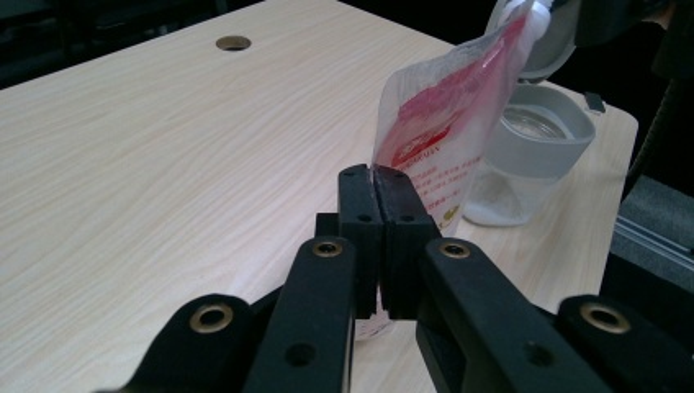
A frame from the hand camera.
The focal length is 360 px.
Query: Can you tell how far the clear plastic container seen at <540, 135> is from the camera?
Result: The clear plastic container seen at <540, 135> sits about 30.6 cm away.
